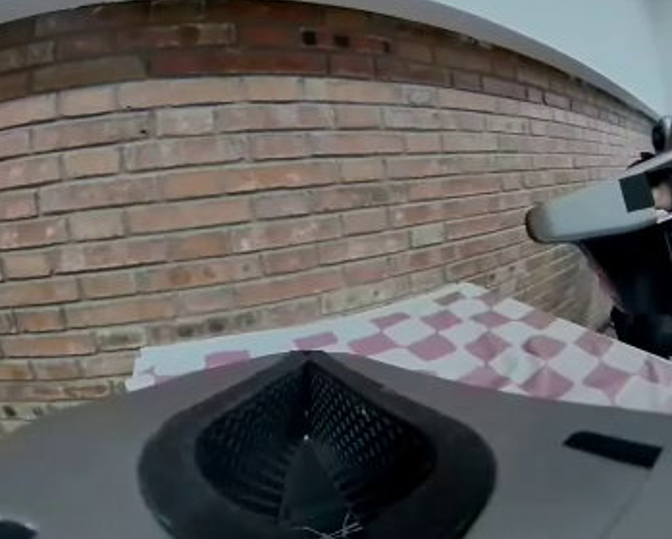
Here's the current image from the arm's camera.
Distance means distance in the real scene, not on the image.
Distance from the spot at (330,378) to the spot at (104,208)?
~21.4 inches
Distance from the spot at (274,214) to the spot at (526,116)?
~34.9 inches
Distance from the spot at (89,91) to the spot at (103,328)?
~18.2 inches
Give the depth of the spot at (330,378) relative to the camera.
~4.1 inches
Taking 8 inches as the threshold, is the spot at (382,420) beyond it from the camera? Write 1 for yes and 0 for no.
0
Quick one: the spot at (526,116) or the spot at (103,328), which is farther out from the camera?
the spot at (526,116)
depth from camera for the spot at (274,214)
~22.0 inches
